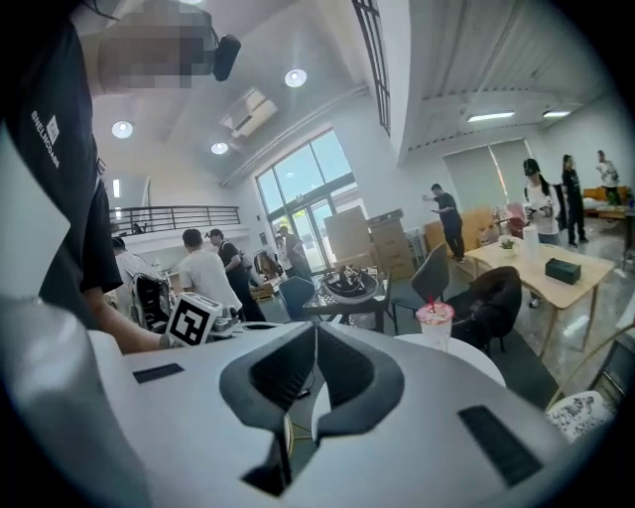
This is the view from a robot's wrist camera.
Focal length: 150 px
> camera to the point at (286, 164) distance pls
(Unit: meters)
About 4.841 meters from the camera.
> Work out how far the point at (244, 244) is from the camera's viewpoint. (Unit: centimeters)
About 551.5 centimeters from the camera.
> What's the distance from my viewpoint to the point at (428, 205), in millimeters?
Roughly 3083 millimeters from the viewpoint.
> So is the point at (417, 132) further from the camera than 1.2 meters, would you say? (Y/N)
Y.
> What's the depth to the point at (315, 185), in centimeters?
455.8 centimeters, roughly.
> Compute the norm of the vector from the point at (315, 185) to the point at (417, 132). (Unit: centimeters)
The distance is about 314.8 centimeters.
